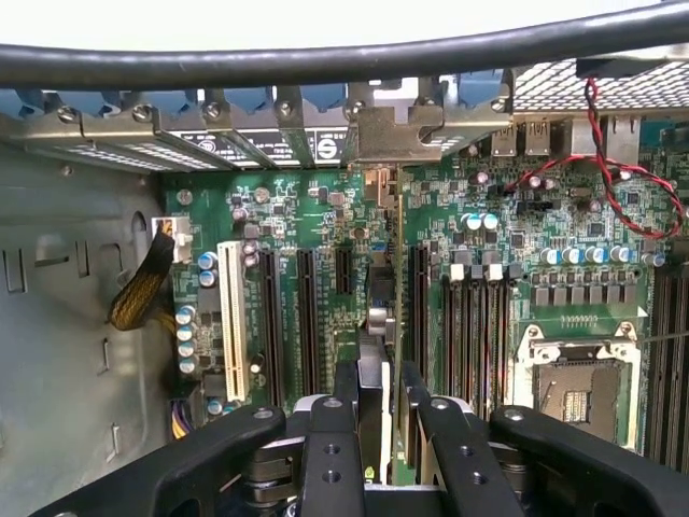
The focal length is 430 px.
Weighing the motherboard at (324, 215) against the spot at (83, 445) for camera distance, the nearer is the spot at (83, 445).
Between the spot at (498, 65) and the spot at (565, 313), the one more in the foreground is the spot at (498, 65).
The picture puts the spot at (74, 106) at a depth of 10.7 cm.
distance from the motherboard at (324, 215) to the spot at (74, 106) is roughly 13.9 cm
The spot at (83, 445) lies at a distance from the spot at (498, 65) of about 18.9 cm.
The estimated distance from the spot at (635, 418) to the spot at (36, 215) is 31.9 cm.
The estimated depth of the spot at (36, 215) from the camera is 13.8 cm.
